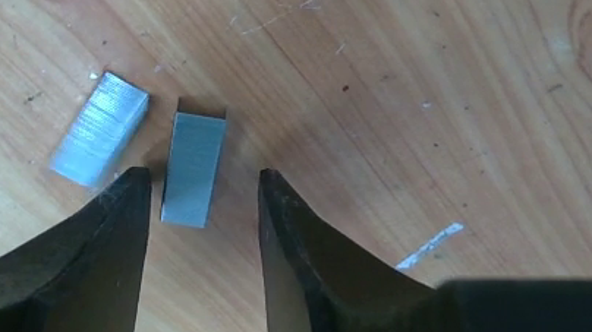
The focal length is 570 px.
Q: Would a 3 cm slot accommodate the staple strip widthwise? Answer yes or no.
A: Yes.
